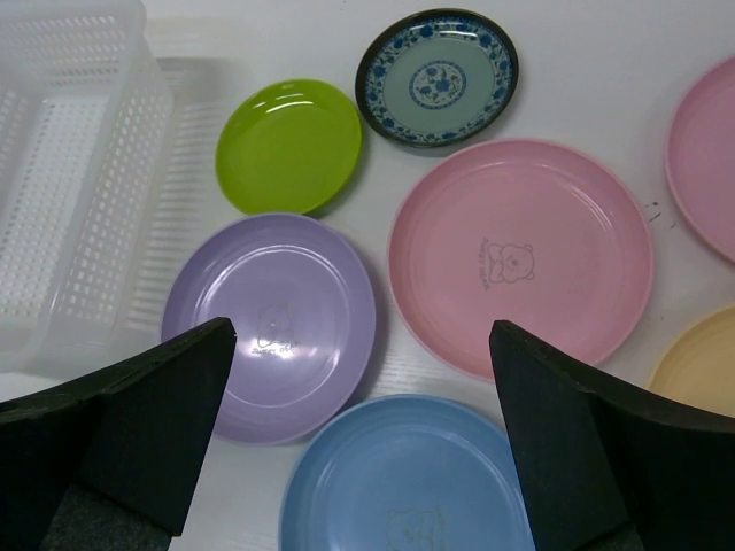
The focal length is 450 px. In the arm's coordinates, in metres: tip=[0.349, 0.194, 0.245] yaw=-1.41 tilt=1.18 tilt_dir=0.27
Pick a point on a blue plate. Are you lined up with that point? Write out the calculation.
Blue plate: pixel (407, 473)
Going straight down, the gripper lands at: (443, 375)
Offset right in the picture ≈ -0.030 m
Offset up in the picture ≈ -0.073 m
Picture right, in the arm's axes = (cos(yaw), sin(yaw)) = (cos(-1.41), sin(-1.41)) = (0.160, -0.987)
Picture up, in the arm's axes = (-sin(yaw), cos(yaw)) = (0.987, 0.160)
Move = offset right * picture right + offset up * picture up = -0.030 * (0.160, -0.987) + (-0.073) * (0.987, 0.160) = (-0.077, 0.018) m
Goal = tip + move = (0.349, 0.194) + (-0.077, 0.018) = (0.272, 0.212) m
Distance to move = sqrt((-0.077)^2 + 0.018^2) = 0.079 m
Lined up (within 0.02 m)? 0.079 >= 0.02, so no
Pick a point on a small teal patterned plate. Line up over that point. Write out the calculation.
Small teal patterned plate: pixel (438, 77)
Going straight down, the gripper lands at: (443, 375)
Offset right in the picture ≈ 0.006 m
Offset up in the picture ≈ 0.279 m
Picture right, in the arm's axes = (cos(yaw), sin(yaw)) = (cos(-1.41), sin(-1.41)) = (0.160, -0.987)
Picture up, in the arm's axes = (-sin(yaw), cos(yaw)) = (0.987, 0.160)
Move = offset right * picture right + offset up * picture up = 0.006 * (0.160, -0.987) + 0.279 * (0.987, 0.160) = (0.276, 0.039) m
Goal = tip + move = (0.349, 0.194) + (0.276, 0.039) = (0.625, 0.233) m
Distance to move = sqrt(0.276^2 + 0.039^2) = 0.279 m
Lined up already (within 0.02 m)? 0.279 >= 0.02, so no
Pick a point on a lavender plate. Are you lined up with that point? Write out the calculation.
Lavender plate: pixel (279, 274)
Going straight down, the gripper lands at: (443, 375)
Offset right in the picture ≈ -0.146 m
Offset up in the picture ≈ 0.092 m
Picture right, in the arm's axes = (cos(yaw), sin(yaw)) = (cos(-1.41), sin(-1.41)) = (0.160, -0.987)
Picture up, in the arm's axes = (-sin(yaw), cos(yaw)) = (0.987, 0.160)
Move = offset right * picture right + offset up * picture up = -0.146 * (0.160, -0.987) + 0.092 * (0.987, 0.160) = (0.067, 0.159) m
Goal = tip + move = (0.349, 0.194) + (0.067, 0.159) = (0.416, 0.353) m
Distance to move = sqrt(0.067^2 + 0.159^2) = 0.173 m
Lined up (within 0.02 m)? 0.173 >= 0.02, so no
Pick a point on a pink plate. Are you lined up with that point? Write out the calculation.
Pink plate: pixel (519, 232)
Going straight down, the gripper lands at: (443, 375)
Offset right in the picture ≈ 0.067 m
Offset up in the picture ≈ 0.116 m
Picture right, in the arm's axes = (cos(yaw), sin(yaw)) = (cos(-1.41), sin(-1.41)) = (0.160, -0.987)
Picture up, in the arm's axes = (-sin(yaw), cos(yaw)) = (0.987, 0.160)
Move = offset right * picture right + offset up * picture up = 0.067 * (0.160, -0.987) + 0.116 * (0.987, 0.160) = (0.125, -0.048) m
Goal = tip + move = (0.349, 0.194) + (0.125, -0.048) = (0.474, 0.146) m
Distance to move = sqrt(0.125^2 + (-0.048)^2) = 0.134 m
Lined up (within 0.02 m)? 0.134 >= 0.02, so no
